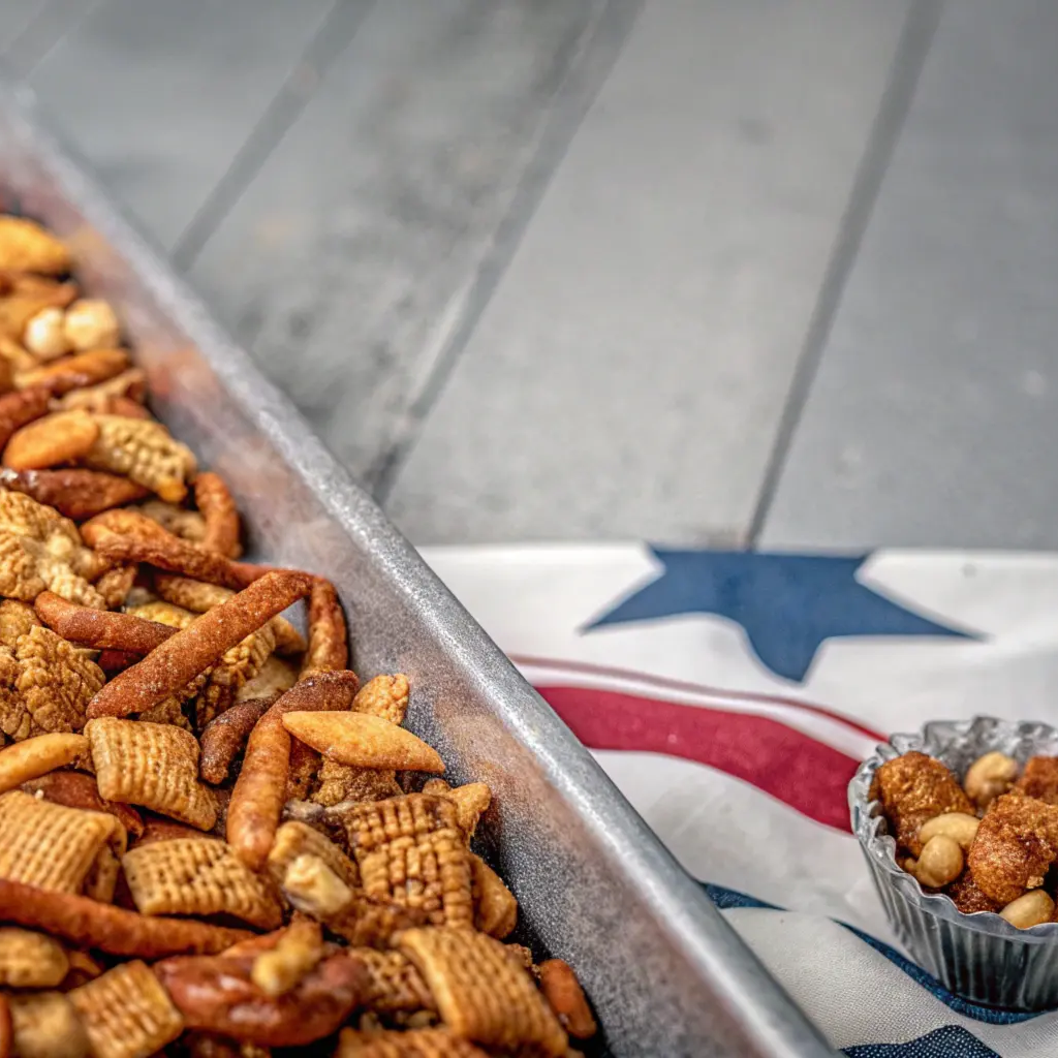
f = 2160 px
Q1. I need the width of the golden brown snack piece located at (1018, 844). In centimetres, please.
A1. 1.4

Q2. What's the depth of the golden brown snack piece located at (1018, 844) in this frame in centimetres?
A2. 37.3

